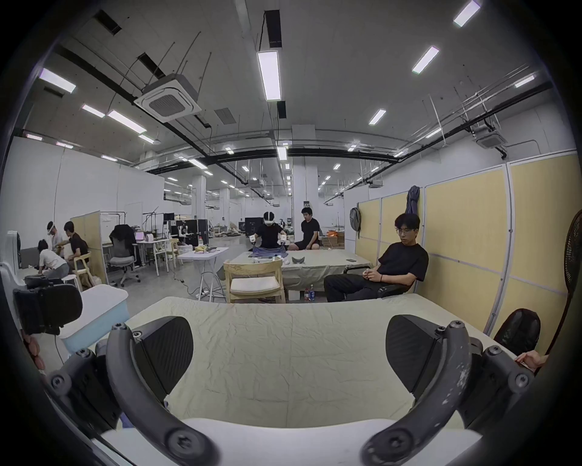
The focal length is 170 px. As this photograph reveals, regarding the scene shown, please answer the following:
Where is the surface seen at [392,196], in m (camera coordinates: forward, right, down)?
(2.050, 1.384, -0.508)

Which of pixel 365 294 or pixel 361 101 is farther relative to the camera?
pixel 361 101

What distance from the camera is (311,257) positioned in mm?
2575

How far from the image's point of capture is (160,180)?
525.9 centimetres

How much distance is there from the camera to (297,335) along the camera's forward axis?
0.76 meters

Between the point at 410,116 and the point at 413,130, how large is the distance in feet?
3.79

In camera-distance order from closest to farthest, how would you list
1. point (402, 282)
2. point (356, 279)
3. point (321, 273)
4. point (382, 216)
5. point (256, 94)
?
point (402, 282) → point (356, 279) → point (321, 273) → point (382, 216) → point (256, 94)

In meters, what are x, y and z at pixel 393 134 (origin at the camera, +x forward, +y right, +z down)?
(6.175, 4.699, -4.572)

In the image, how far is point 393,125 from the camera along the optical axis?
5439mm

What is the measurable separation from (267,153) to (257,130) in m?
1.62

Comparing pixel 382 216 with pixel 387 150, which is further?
pixel 387 150

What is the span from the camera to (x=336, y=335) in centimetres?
73.7

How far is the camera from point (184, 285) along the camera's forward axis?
2537 millimetres

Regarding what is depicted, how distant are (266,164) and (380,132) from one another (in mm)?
5531

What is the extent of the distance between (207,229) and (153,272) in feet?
12.80

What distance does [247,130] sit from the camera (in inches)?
256.66

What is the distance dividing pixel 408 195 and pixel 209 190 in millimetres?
8353

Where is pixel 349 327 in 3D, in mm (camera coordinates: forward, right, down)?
(793, 313, 501)

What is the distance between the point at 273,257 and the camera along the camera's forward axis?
2426 mm

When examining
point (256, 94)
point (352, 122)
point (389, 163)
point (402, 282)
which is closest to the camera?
point (402, 282)

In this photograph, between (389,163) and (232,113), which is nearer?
(232,113)

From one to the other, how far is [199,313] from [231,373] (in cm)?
55.8

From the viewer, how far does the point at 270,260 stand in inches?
91.76
